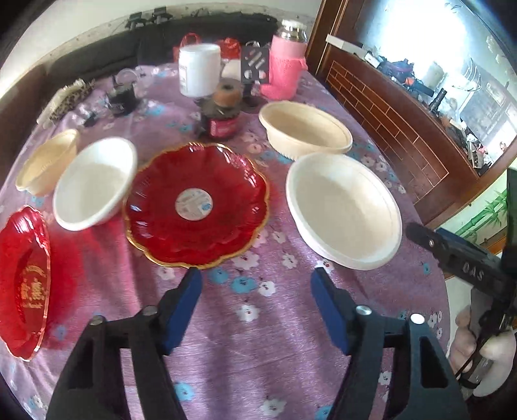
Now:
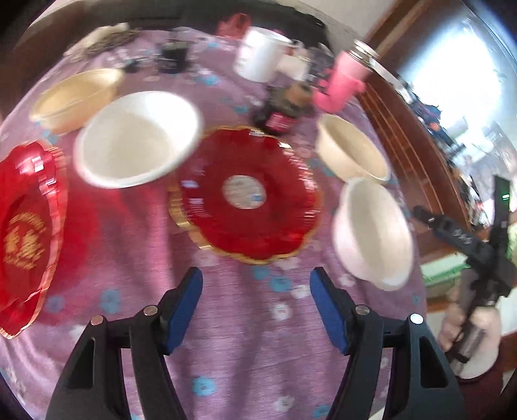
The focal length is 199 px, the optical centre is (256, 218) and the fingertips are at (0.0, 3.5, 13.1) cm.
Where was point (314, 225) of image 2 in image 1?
[264, 218]
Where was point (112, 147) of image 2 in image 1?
[81, 196]
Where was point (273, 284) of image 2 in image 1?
[236, 285]
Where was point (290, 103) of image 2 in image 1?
[219, 107]
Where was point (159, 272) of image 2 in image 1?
[129, 291]
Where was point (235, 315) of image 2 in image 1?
[197, 322]
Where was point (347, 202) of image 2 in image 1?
[292, 185]
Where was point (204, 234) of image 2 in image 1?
[157, 251]
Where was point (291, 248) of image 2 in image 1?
[241, 246]
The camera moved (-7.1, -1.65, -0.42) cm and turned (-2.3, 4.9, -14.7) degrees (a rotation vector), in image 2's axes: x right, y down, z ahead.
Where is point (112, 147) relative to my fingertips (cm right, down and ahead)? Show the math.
In image 1: (81, 196)
Lens distortion: too large to triangulate
Depth ~ 17.2 cm
Right of the camera ~ -16.4 cm
Down from the camera ~ -8.0 cm
Offset = (right, down, depth) - fingertips = (-16.4, -8.0, 17.2) - (0.0, 3.5, 13.1) = (-16.4, -11.5, 4.1) cm
If I closed now, would that point be between the fingertips? no
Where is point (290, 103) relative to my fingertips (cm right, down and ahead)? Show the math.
In image 1: (219, 107)
Lens distortion: too large to triangulate
Depth ~ 22.4 cm
Right of the camera ~ 4.4 cm
Down from the camera ~ -14.8 cm
Offset = (right, down, depth) - fingertips = (4.4, -14.8, 22.4) - (0.0, 3.5, 13.1) = (4.4, -18.3, 9.3) cm
If I closed now, would that point be between the fingertips? no
